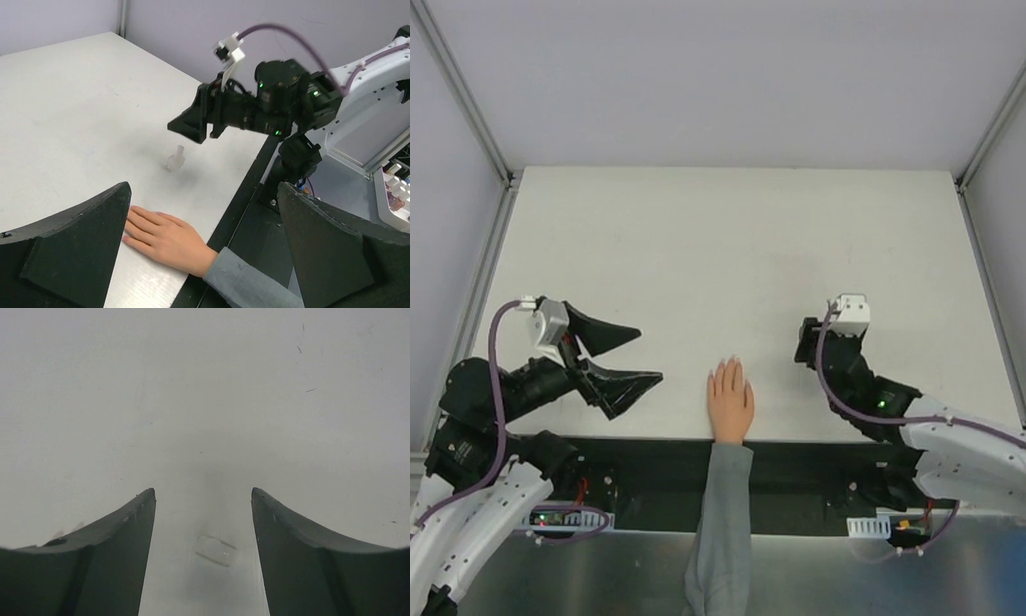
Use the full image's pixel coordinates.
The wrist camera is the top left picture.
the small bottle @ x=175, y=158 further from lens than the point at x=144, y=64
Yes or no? no
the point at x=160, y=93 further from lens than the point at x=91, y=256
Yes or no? yes
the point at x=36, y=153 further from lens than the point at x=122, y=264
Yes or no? yes
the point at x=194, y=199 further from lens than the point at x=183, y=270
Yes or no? yes
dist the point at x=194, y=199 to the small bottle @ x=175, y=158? 9.6 centimetres
